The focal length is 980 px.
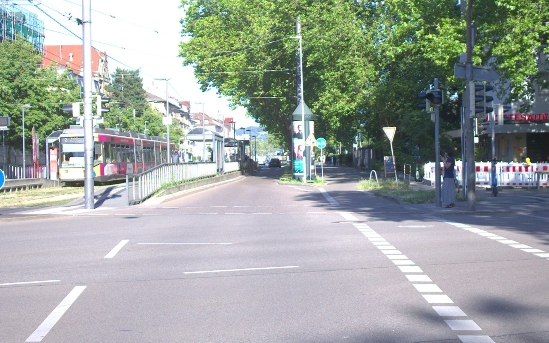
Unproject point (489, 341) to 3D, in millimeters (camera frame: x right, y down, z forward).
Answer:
(1708, 1356, 7716)

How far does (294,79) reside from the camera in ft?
246

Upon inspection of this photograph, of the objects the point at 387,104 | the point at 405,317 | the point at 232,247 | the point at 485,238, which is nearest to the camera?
the point at 405,317

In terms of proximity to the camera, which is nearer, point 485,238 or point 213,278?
point 213,278

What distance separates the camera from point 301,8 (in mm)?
69043

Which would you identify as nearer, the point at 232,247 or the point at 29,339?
the point at 29,339

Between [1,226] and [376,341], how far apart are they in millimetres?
13727

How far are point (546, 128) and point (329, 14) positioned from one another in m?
15.1

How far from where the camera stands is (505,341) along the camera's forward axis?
7.74m

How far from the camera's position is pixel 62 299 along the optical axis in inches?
380

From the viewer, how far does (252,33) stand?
73847 mm

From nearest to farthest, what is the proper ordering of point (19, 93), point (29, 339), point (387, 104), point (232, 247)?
point (29, 339)
point (232, 247)
point (387, 104)
point (19, 93)

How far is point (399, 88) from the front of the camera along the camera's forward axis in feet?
214

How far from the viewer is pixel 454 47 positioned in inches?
1671

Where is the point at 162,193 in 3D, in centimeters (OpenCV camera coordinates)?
(-382, 89, 3402)

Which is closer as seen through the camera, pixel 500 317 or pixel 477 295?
pixel 500 317

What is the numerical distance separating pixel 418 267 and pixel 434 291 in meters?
1.70

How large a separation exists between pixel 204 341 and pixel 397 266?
482 cm

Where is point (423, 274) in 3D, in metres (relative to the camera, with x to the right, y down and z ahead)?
(1.75, 1.23, 11.38)

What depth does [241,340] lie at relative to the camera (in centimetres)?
766

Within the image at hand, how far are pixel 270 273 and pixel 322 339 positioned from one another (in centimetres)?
377

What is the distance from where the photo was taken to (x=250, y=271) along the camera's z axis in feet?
38.4

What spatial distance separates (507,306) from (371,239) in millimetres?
6477
